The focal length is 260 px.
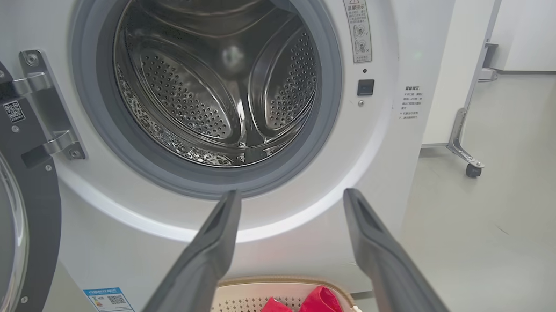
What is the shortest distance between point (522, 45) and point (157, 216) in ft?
11.220

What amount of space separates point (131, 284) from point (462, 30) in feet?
4.070

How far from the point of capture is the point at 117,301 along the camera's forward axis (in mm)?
480

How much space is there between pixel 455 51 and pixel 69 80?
115.3 cm

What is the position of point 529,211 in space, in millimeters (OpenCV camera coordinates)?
(823, 181, 793)

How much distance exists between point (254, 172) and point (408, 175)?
242 millimetres

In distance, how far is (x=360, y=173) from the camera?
1.315 ft

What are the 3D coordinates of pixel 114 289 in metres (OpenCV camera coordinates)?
(-0.295, 0.242, 0.463)

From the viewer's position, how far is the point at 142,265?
0.442 meters

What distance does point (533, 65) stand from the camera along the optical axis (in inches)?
96.84

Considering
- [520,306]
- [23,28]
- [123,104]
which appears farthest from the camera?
[520,306]

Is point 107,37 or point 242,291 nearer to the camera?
point 107,37

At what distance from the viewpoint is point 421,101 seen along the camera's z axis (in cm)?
35.1

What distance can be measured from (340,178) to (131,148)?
306 millimetres

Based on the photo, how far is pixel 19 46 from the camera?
28.2 centimetres

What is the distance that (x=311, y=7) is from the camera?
0.294m

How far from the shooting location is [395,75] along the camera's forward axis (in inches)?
12.93

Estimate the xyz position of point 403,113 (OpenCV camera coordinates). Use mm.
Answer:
(174, -58, 358)

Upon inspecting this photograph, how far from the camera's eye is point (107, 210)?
1.268 ft

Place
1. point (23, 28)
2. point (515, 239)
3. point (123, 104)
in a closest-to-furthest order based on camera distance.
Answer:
point (23, 28)
point (123, 104)
point (515, 239)

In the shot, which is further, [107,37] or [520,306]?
[520,306]

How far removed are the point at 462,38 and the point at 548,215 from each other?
674 mm
